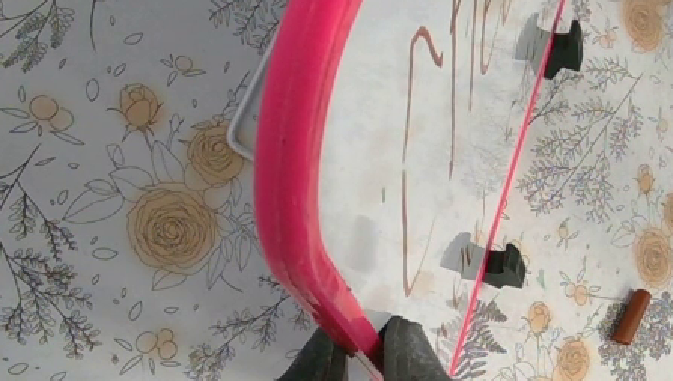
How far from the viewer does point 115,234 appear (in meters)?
0.284

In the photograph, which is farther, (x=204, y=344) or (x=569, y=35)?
(x=569, y=35)

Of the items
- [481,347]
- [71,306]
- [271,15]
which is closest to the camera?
[71,306]

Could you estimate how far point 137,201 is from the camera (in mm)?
291

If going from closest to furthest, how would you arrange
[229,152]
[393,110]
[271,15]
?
1. [393,110]
2. [229,152]
3. [271,15]

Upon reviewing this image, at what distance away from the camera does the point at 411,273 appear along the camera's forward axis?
0.493 ft

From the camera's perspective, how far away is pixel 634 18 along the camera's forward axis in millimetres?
459

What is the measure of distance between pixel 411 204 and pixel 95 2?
0.729 feet

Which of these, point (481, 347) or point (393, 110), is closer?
point (393, 110)

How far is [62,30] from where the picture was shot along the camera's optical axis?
290mm

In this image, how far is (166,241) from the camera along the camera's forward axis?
0.293 metres

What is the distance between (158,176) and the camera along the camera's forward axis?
0.973 feet

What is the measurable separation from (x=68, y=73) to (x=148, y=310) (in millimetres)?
107

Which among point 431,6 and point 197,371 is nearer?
point 431,6

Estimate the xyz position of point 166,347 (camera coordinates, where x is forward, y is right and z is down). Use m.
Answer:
(0.285, -0.075, 0.069)

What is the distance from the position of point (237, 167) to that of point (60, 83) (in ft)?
0.268

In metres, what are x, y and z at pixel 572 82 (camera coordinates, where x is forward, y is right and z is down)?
(0.422, 0.155, -0.071)

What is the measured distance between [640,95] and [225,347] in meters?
0.339

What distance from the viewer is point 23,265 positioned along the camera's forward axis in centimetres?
26.7

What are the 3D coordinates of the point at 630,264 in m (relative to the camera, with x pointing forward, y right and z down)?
(0.422, 0.199, 0.050)

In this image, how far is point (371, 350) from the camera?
0.118 meters

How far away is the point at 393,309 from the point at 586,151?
0.324 metres

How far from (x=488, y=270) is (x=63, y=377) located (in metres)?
0.208
